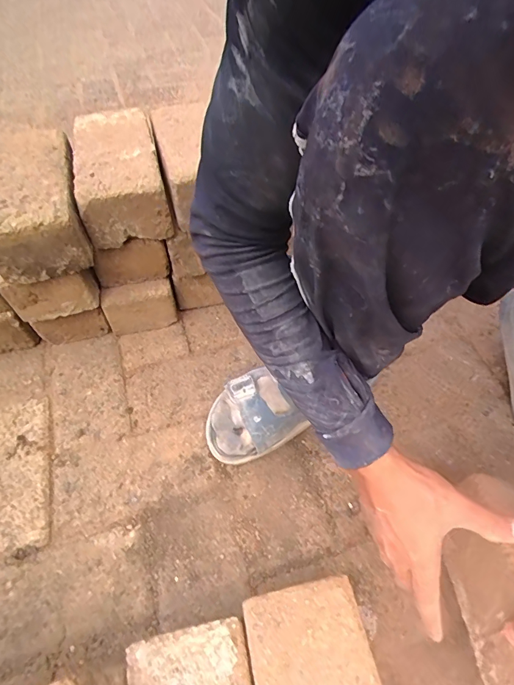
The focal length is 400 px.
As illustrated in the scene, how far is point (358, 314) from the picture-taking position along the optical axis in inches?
10.62

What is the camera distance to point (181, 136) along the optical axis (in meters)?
0.527

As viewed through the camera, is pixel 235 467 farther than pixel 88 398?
No

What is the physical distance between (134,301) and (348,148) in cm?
47.5

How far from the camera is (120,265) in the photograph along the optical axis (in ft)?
1.821

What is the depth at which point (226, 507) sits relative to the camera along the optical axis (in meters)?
0.487

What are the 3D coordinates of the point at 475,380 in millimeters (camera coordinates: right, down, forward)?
(328, 56, 593)

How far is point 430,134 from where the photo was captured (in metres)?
0.137

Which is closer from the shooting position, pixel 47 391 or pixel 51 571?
pixel 51 571

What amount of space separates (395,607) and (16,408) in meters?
0.547

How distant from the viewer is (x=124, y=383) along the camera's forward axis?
59.1 centimetres

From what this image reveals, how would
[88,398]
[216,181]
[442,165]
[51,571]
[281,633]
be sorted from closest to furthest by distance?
[442,165], [216,181], [281,633], [51,571], [88,398]

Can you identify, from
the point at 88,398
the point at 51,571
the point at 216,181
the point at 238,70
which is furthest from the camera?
the point at 88,398

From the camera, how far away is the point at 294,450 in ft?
1.739

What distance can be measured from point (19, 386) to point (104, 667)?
1.250 feet

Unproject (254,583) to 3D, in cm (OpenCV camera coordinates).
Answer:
(-0.3, 27.0, 44.3)

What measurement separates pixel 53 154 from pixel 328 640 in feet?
1.990

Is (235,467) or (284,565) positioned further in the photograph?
(235,467)

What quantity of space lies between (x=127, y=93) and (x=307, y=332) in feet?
3.680

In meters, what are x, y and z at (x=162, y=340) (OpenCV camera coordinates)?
(-0.151, -0.003, 0.631)

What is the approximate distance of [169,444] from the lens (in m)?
0.534

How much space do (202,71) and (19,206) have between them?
1.055 m

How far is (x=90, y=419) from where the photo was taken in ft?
1.819
